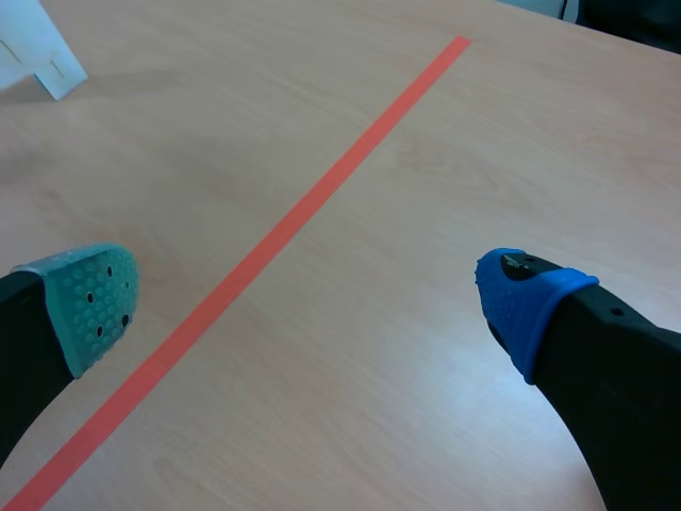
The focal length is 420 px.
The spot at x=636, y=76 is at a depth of 457 mm.
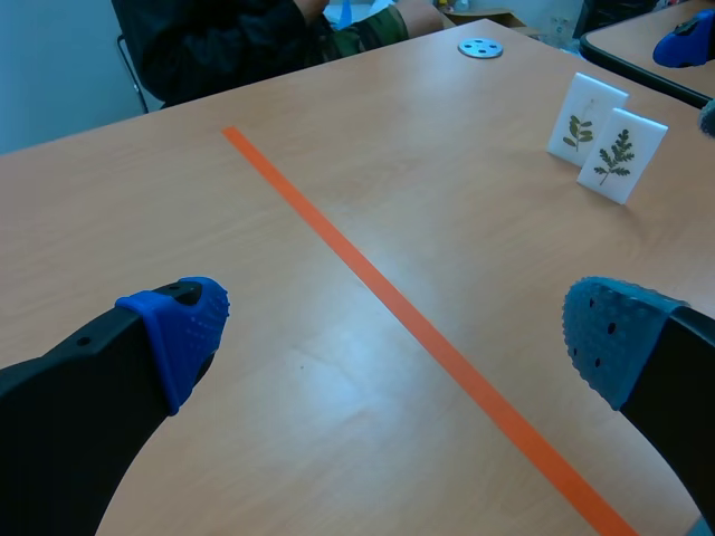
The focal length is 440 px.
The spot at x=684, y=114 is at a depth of 600 mm.
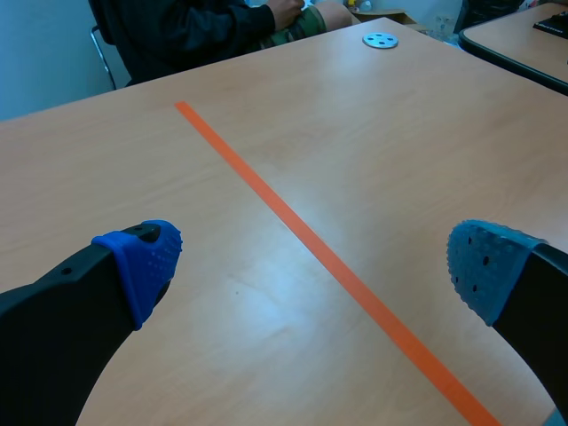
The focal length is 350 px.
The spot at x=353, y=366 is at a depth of 294 mm.
